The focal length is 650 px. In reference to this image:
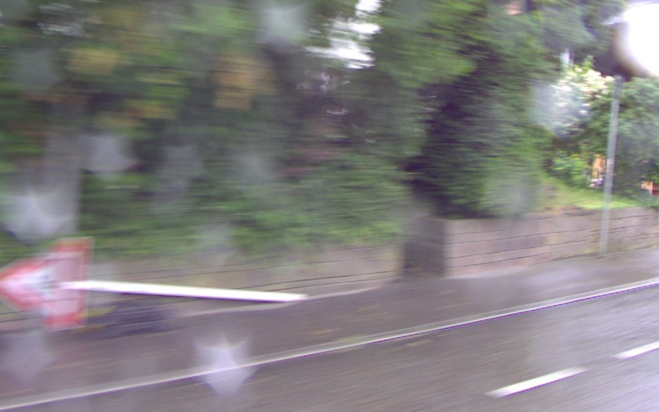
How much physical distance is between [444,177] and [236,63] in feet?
16.5

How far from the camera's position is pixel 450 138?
9810mm

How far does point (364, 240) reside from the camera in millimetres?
8476

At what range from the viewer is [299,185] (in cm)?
744

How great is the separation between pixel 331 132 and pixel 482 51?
117 inches

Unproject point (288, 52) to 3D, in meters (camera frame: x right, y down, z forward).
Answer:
(-0.43, -1.52, 6.59)

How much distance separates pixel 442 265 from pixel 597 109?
22.6 ft

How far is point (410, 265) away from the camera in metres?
9.79

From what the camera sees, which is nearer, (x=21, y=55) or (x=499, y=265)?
(x=21, y=55)

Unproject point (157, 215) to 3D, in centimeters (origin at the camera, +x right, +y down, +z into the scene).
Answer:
(-174, 10, 636)

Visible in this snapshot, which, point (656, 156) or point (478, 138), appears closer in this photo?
point (478, 138)

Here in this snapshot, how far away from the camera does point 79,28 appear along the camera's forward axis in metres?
5.28

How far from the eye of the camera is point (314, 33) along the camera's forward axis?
20.4ft

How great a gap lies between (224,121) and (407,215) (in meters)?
4.42

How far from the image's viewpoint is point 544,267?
35.0ft

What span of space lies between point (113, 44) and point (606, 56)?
119ft

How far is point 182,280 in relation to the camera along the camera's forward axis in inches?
262

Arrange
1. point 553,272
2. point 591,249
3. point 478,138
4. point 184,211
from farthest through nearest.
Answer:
1. point 591,249
2. point 553,272
3. point 478,138
4. point 184,211

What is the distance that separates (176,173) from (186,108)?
684 millimetres

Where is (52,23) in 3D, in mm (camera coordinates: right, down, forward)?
(-2879, -1816, 6311)

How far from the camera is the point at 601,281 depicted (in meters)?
9.84

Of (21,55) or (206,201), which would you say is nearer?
(21,55)

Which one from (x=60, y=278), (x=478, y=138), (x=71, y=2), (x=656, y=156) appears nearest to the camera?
(x=71, y=2)
